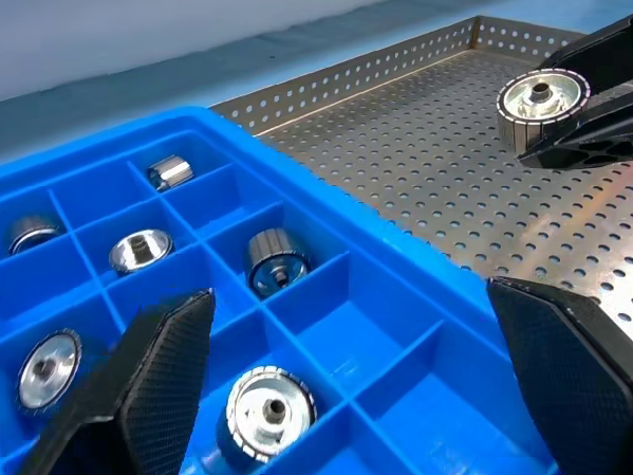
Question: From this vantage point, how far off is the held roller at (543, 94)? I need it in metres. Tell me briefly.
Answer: The held roller at (543, 94) lies at roughly 0.171 metres from the camera.

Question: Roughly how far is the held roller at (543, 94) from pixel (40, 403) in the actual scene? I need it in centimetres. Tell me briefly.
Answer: The actual distance between the held roller at (543, 94) and pixel (40, 403) is close to 24.1 centimetres.

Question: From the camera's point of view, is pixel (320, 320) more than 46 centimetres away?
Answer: No.

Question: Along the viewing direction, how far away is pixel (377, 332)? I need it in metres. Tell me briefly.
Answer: Relative to the camera, pixel (377, 332) sits at a depth of 0.206 metres.

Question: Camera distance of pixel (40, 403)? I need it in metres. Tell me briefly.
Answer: Pixel (40, 403) is at a depth of 0.163 metres.

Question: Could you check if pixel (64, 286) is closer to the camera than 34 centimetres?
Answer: Yes.

